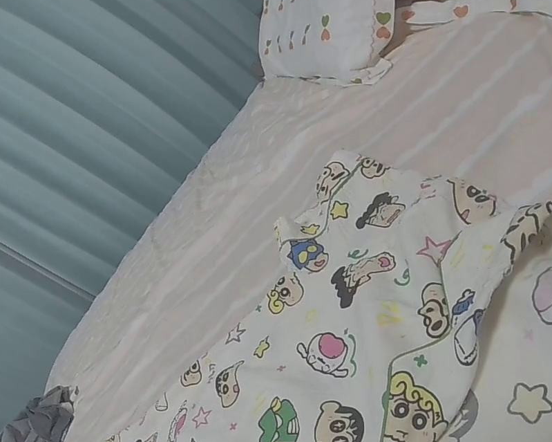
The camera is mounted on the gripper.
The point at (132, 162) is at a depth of 1530 mm.
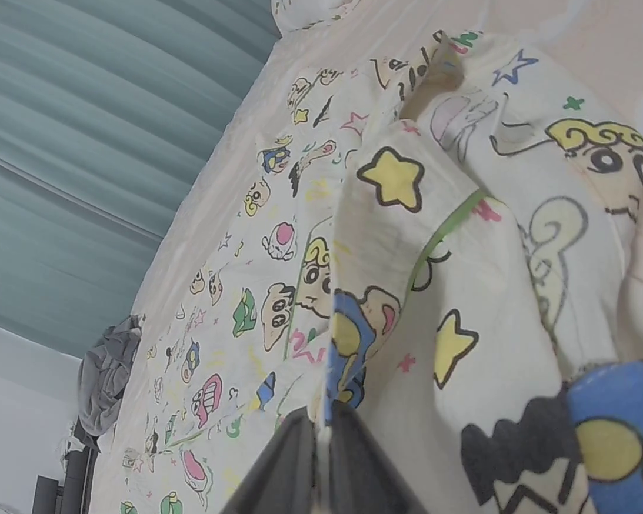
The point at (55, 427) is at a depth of 1761 mm.
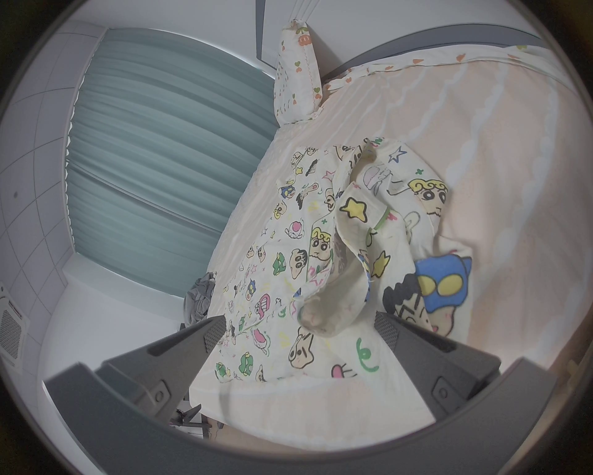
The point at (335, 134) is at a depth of 324 mm.
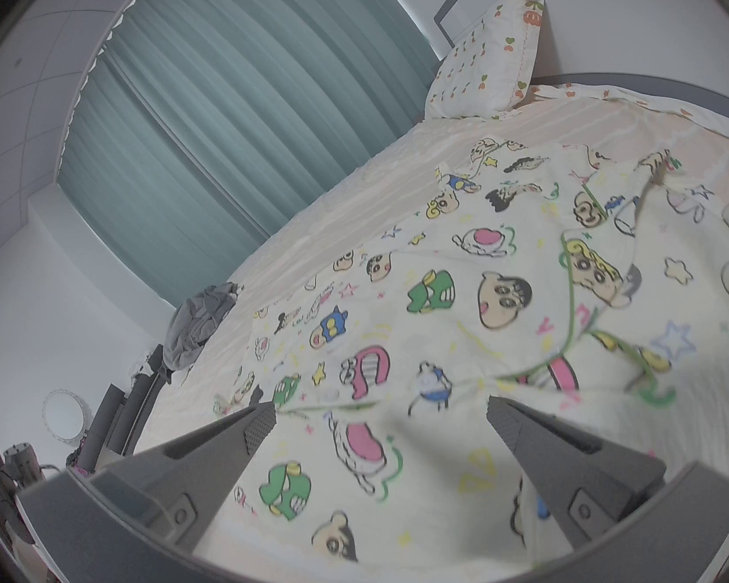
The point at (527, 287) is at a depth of 132 mm.
